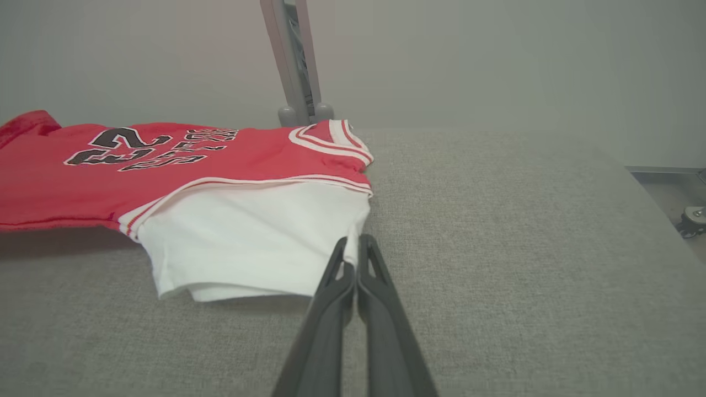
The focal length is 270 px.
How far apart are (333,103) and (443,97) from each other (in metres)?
0.22

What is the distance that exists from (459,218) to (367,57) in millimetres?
404

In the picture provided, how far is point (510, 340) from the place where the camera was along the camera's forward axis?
0.15m

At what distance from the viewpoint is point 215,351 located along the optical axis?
14.4 centimetres

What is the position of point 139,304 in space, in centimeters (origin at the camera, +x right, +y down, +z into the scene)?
(-13.0, 5.2, 16.2)

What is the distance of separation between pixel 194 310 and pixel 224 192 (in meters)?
0.07

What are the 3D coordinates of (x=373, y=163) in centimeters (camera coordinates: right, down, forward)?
(1.8, -5.1, 24.8)

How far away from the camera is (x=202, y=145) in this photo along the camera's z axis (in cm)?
25.8

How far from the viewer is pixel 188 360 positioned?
14.2 centimetres

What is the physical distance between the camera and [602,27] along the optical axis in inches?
16.34

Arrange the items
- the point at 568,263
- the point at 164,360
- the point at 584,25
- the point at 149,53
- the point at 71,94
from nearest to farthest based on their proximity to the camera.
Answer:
the point at 164,360, the point at 568,263, the point at 584,25, the point at 149,53, the point at 71,94

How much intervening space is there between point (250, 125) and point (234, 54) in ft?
0.48

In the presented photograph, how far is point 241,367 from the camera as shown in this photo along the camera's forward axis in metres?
0.14

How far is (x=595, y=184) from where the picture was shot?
228 mm

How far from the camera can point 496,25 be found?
0.43 meters

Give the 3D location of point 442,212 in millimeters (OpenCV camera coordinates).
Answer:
(67, -5, 205)

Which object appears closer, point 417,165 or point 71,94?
point 417,165

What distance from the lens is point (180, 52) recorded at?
18.62 inches

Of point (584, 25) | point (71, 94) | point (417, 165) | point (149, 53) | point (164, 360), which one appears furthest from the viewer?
point (71, 94)

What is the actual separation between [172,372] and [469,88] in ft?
1.93

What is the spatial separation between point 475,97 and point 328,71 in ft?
0.94

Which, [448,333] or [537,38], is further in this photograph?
[537,38]

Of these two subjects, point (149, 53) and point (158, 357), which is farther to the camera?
point (149, 53)
